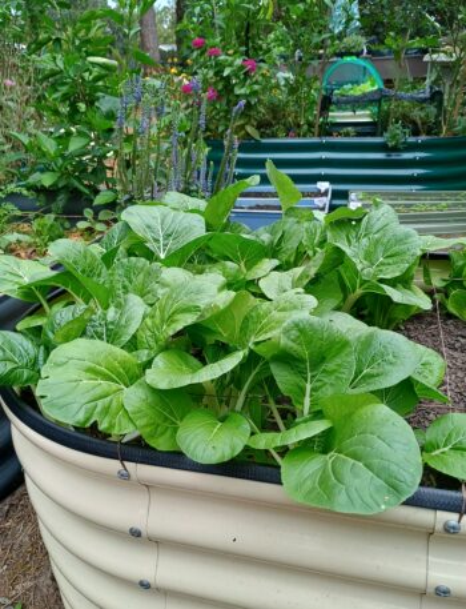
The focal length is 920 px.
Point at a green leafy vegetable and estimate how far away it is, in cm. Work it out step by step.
Pixel: (88, 385)
Edges: (43, 368), (133, 424)
Apparent size = sqrt((133 - 43)^2 + (424 - 368)^2) = 106 px
True size: about 16.2 cm
Distance = focal length * true size / apparent size = 920 * 16.2 / 106 = 140.6 cm
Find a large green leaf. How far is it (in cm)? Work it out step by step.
Pixel: (357, 464)
Edges: (285, 488), (417, 443)
Apparent size = sqrt((417 - 285)^2 + (488 - 443)^2) = 139 px
True size: about 19.5 cm
Distance = focal length * true size / apparent size = 920 * 19.5 / 139 = 129.1 cm
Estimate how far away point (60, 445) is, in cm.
143.6
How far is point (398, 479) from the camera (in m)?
1.254
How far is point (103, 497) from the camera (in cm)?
144.3
